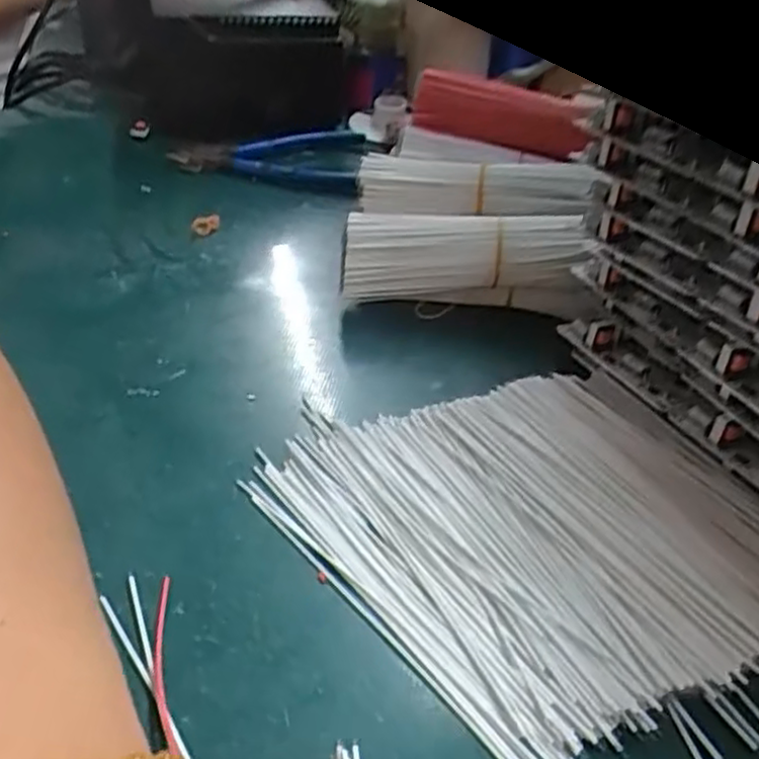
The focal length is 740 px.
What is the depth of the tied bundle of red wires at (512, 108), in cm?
38.1
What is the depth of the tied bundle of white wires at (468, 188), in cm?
35.4
